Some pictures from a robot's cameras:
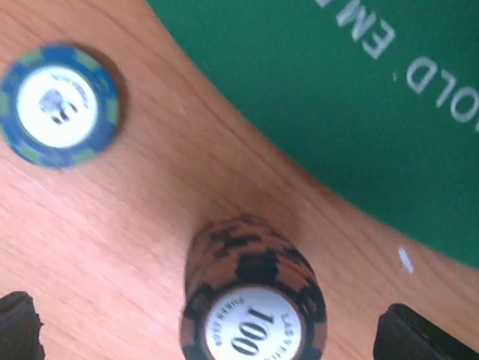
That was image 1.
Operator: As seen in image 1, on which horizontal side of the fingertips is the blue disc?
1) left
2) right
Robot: 1
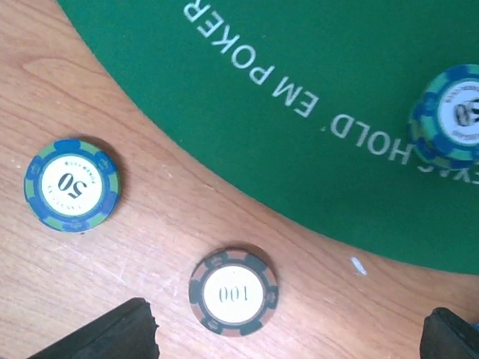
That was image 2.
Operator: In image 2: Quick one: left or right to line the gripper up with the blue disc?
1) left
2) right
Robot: 1
